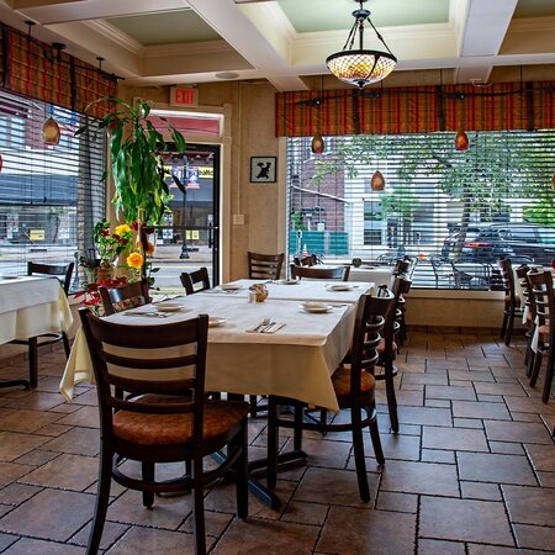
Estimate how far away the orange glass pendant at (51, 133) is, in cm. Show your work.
Opposite edges: (51, 117), (51, 146)
True span ≈ 25.2 cm
Span in pixels = 146 - 117 = 29 px
Focal length ≈ 540 px
Depth = focal length * true span / span in pixels = 540 * 25.2 / 29 = 469.2 cm
